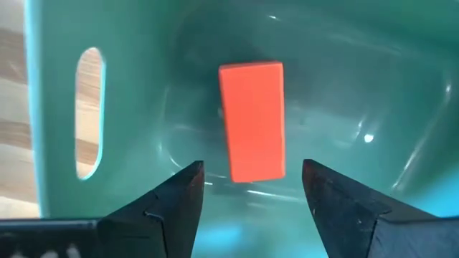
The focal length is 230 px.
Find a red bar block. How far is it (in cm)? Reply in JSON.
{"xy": [251, 122], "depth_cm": 11.6}
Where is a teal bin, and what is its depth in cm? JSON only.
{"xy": [57, 107], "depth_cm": 6.6}
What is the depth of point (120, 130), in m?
0.105
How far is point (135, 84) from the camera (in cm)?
10.7
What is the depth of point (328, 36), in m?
0.133
